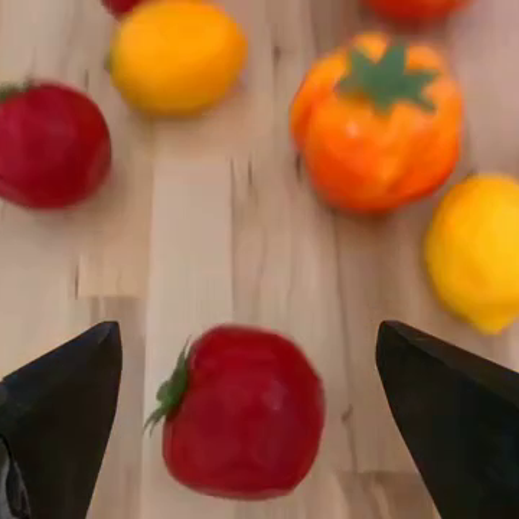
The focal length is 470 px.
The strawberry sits 0.062 m from the gripper's fingertips.
